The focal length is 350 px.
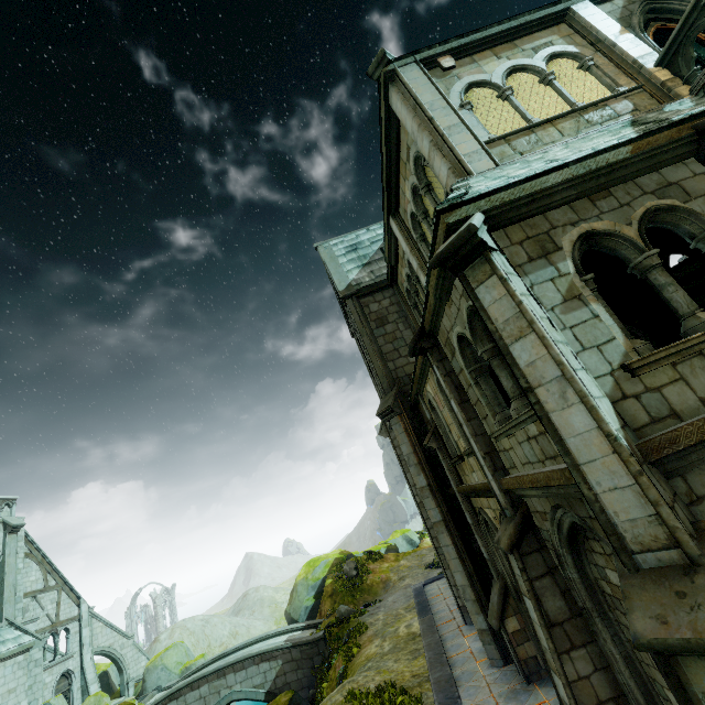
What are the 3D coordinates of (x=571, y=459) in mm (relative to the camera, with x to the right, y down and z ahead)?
(2313, 1136, 3729)

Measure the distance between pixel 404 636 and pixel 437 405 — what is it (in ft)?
41.4

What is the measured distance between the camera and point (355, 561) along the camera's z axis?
28766mm

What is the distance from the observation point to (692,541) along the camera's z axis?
3.07 meters

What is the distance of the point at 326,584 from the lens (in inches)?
1054

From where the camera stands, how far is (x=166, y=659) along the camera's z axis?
999 inches

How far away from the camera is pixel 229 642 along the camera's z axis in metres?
53.4

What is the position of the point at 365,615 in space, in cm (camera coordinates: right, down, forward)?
(75, 1562, 2095)

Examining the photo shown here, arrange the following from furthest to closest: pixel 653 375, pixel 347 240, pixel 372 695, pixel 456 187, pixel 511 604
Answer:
pixel 347 240 → pixel 372 695 → pixel 511 604 → pixel 456 187 → pixel 653 375

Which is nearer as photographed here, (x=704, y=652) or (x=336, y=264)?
(x=704, y=652)

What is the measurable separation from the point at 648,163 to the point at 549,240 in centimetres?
186

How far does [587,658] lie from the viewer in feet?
18.2

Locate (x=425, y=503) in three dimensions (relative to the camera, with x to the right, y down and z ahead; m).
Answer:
(2.63, 5.43, 12.64)

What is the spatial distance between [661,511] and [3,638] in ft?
92.3

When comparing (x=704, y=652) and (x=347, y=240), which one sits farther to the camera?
(x=347, y=240)

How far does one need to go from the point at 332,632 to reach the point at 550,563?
20.8 metres

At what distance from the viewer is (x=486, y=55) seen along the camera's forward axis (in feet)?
26.8

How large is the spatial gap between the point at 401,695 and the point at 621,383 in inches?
470

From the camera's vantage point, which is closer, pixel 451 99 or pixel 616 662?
pixel 616 662

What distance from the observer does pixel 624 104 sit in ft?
23.4

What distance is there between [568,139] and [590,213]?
295 centimetres

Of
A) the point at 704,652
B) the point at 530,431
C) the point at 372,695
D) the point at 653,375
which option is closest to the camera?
the point at 704,652

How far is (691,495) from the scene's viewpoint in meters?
3.54
